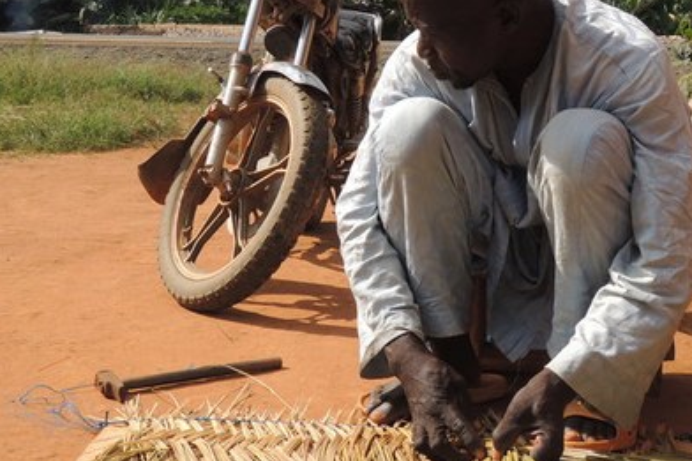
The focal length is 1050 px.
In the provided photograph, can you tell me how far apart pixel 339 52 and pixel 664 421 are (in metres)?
2.03

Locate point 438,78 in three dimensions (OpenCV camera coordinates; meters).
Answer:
(0.19, -0.32, 2.17)

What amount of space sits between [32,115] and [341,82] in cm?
362

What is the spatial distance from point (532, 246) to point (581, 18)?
49 cm

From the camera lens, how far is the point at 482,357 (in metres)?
2.32

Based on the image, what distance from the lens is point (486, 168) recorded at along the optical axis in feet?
7.24

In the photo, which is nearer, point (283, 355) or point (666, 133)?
point (666, 133)

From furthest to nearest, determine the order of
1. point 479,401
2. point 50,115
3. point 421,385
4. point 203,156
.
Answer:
point 50,115, point 203,156, point 479,401, point 421,385

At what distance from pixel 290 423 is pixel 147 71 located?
23.6 ft

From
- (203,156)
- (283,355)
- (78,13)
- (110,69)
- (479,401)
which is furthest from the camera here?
(78,13)

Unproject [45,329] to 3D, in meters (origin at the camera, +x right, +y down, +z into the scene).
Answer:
(-0.86, 0.28, 3.05)

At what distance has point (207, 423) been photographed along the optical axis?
6.82ft

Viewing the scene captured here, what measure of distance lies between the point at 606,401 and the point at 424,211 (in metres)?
0.51

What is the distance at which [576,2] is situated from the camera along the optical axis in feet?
6.89

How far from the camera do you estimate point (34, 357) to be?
9.23ft

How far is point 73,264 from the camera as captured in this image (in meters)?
3.82

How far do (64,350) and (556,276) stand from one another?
148 centimetres

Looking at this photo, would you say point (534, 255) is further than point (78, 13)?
No

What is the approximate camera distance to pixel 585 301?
197cm

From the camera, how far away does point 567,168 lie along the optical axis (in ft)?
6.27

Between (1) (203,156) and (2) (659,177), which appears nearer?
(2) (659,177)

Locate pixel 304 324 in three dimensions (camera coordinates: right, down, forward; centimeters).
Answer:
(-13, 28, 322)

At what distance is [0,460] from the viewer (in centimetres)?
217
